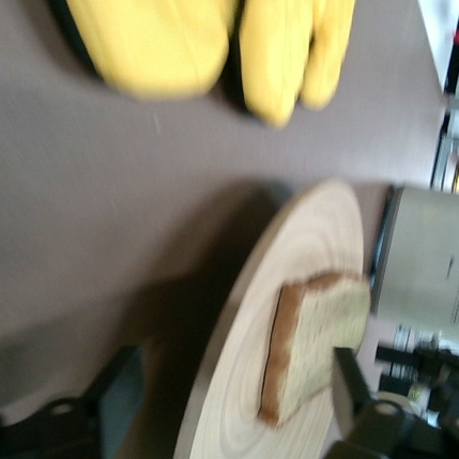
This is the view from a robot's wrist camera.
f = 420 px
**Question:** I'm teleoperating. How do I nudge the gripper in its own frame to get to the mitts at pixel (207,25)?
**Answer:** Left 13 mm, up 143 mm, forward 20 mm.

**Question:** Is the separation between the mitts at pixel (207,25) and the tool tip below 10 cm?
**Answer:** No

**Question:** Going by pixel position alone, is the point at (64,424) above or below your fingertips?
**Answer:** Below.

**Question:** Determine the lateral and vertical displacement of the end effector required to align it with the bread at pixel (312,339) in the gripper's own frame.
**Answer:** Right 44 mm, down 27 mm.

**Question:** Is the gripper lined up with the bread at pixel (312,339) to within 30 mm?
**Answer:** No

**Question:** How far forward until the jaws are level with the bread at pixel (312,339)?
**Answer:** 112 mm.

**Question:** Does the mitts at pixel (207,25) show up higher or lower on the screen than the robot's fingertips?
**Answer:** Higher.

